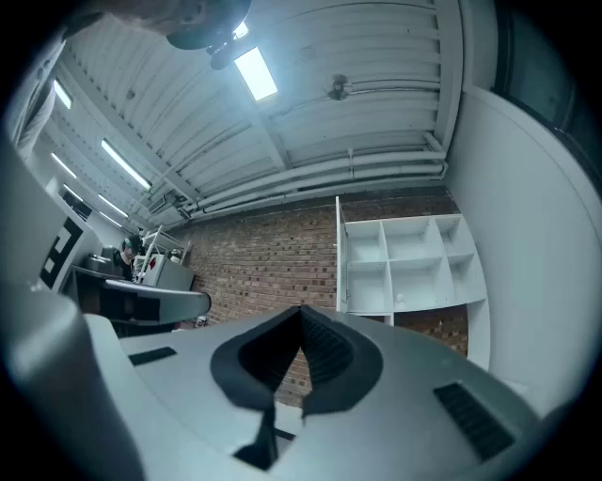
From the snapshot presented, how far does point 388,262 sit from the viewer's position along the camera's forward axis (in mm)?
819

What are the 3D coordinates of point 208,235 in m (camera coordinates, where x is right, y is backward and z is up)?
(-1.548, -2.150, 0.047)

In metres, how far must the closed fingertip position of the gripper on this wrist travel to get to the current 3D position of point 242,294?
1.541

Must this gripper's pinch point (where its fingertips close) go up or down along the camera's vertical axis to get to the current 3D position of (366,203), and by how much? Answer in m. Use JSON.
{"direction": "up", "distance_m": 0.433}

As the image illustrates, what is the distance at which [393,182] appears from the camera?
54.34 inches

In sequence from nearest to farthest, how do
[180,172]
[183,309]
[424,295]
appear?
[183,309]
[424,295]
[180,172]

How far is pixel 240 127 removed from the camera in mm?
1289

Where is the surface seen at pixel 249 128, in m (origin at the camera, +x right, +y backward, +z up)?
(-0.572, -1.321, 1.247)

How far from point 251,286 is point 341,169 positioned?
155.7 centimetres

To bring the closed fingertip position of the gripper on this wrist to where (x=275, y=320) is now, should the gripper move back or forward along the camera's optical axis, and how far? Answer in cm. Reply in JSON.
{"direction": "back", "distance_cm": 2.1}

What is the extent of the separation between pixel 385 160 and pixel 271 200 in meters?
1.367

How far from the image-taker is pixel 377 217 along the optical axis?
4.333 ft

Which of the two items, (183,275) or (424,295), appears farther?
(183,275)

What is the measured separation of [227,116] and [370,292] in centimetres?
220.6

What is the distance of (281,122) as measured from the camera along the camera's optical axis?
1.261 metres

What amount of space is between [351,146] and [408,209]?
94.7cm

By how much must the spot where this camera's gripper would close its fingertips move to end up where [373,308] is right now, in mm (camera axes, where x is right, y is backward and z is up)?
(542, -796, -460)

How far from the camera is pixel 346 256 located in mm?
954

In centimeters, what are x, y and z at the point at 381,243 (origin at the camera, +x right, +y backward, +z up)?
(61.0, -98.2, -4.3)

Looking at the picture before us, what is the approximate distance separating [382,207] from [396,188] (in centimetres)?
35.5

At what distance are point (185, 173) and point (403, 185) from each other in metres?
3.190

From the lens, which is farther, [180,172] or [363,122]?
[180,172]

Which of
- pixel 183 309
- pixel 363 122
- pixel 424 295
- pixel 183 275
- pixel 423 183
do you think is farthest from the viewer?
pixel 183 275

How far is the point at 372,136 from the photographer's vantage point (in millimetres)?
1263

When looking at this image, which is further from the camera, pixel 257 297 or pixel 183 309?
pixel 257 297

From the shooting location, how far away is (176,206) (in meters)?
2.245

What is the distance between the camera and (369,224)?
1.019m
